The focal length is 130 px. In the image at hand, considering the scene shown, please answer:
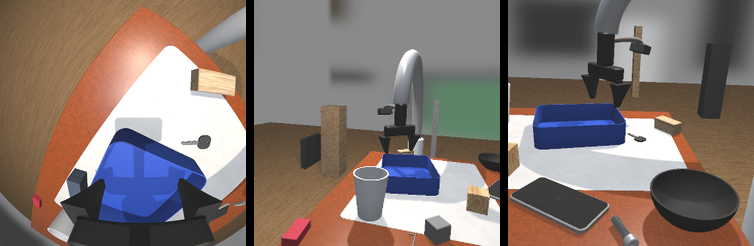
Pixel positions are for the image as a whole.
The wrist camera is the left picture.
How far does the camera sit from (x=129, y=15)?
751mm

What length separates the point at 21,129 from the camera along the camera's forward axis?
3.969 feet

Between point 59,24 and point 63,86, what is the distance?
630mm

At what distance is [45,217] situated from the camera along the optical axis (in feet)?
1.219

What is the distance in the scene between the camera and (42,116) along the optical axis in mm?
1104

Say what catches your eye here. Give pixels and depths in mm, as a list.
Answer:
- block (77, 182): 207 mm
- bolt (239, 203): 214 mm
- key (200, 142): 189 mm
- cup (61, 226): 207 mm
- bin (143, 179): 225 mm

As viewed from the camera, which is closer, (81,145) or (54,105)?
(81,145)

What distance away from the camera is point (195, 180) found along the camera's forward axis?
18.6 centimetres

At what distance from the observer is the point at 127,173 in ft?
0.740

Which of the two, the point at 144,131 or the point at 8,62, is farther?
the point at 8,62

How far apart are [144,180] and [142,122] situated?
4.66 inches

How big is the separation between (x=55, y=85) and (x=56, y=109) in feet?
0.709

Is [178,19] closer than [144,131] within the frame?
No

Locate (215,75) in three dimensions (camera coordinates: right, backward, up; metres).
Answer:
(0.128, -0.132, 0.067)

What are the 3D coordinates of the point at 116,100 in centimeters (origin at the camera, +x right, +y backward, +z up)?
(-0.9, -19.3, 3.5)

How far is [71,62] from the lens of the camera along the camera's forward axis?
924 mm

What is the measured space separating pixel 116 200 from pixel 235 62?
52.65 inches

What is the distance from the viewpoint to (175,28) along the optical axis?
0.482 ft
